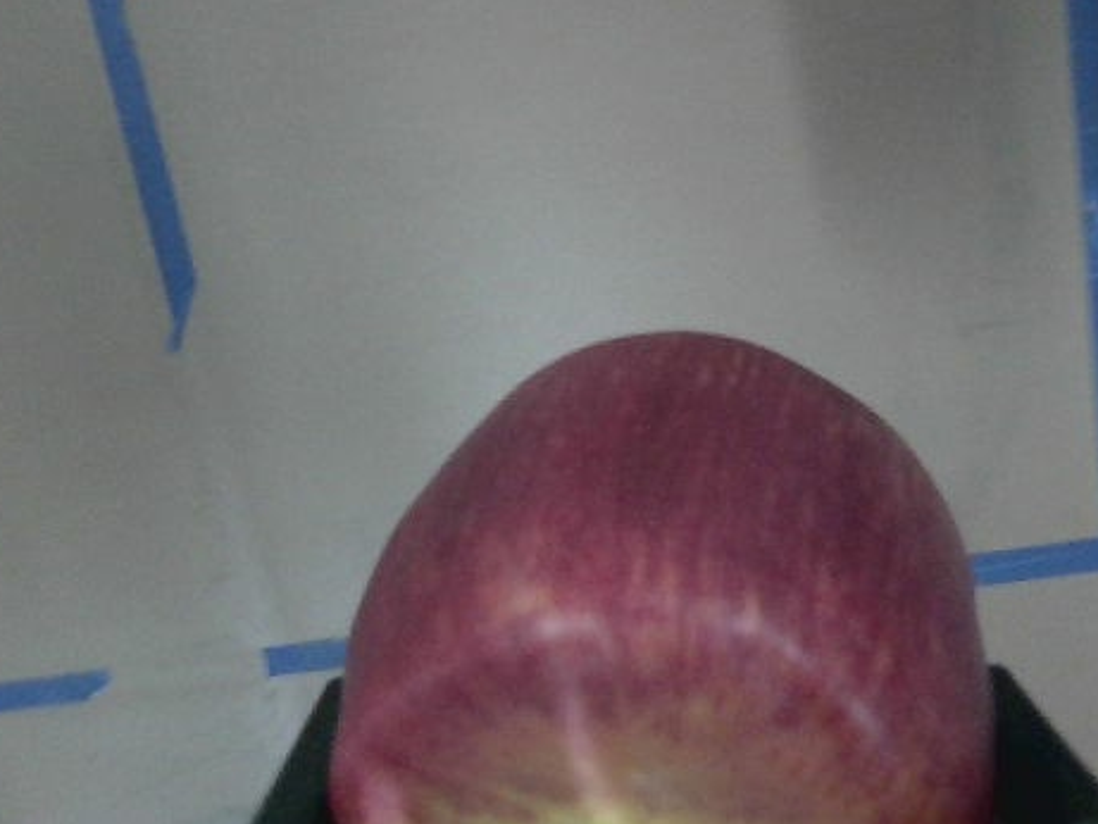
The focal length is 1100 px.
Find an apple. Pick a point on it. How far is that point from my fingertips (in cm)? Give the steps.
Where the fingertips would meet: pixel (662, 720), depth: about 16.0 cm
Apple: pixel (665, 646), depth: about 11.7 cm
Forward = object depth - fingertip depth = 11.7 - 16.0 = -4.3 cm
Right of the fingertips: about -0.3 cm
Down from the fingertips: about -2.4 cm
Straight-line distance = sqrt(forward^2 + right^2 + down^2) = sqrt((-4.3)^2 + (-0.3)^2 + (-2.4)^2) = 4.9 cm
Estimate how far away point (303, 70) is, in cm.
28.5
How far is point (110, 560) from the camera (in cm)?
32.7
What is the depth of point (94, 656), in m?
0.335
